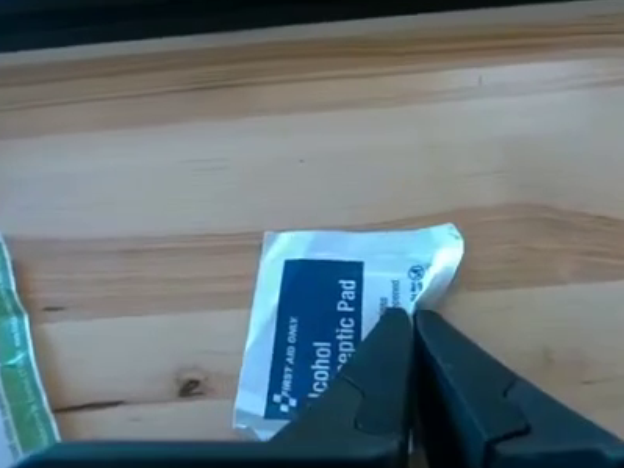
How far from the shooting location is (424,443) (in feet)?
0.28

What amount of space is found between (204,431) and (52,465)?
2.36 inches

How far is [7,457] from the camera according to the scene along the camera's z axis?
0.10 metres

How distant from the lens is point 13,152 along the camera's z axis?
132 millimetres

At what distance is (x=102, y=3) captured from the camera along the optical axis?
0.15 metres

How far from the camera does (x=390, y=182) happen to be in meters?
0.11

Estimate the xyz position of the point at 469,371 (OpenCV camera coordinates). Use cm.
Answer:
(2.4, 2.1, 7.4)

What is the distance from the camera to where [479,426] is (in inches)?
2.36

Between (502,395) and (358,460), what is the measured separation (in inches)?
1.60

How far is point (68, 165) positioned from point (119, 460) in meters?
0.11

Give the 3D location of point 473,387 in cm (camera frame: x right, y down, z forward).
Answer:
(2.3, 2.2, 6.9)

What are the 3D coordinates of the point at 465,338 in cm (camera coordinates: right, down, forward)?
(2.7, 1.9, 8.6)

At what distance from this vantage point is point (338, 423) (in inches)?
2.36

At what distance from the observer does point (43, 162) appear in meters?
0.13

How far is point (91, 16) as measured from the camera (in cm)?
14.9
